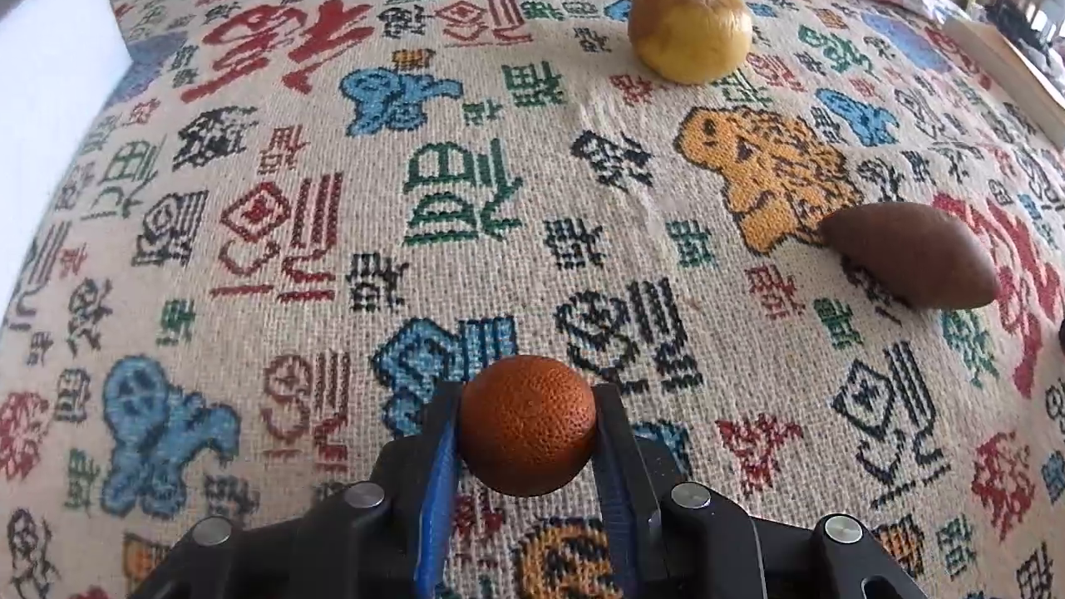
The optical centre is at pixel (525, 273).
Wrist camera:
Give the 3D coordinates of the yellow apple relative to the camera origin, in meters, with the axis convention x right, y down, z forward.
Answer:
(0.078, -0.110, 0.210)
